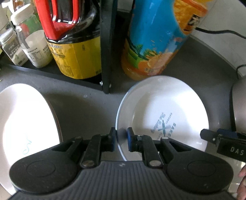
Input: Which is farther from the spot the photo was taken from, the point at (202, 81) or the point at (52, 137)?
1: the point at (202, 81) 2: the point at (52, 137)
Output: 1: the point at (202, 81)
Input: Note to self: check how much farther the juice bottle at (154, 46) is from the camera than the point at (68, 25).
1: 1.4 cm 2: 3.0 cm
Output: 2: 3.0 cm
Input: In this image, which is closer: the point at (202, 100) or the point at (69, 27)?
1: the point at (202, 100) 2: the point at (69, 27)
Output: 2: the point at (69, 27)
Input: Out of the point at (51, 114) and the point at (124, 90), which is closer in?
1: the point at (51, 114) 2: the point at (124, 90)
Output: 1: the point at (51, 114)
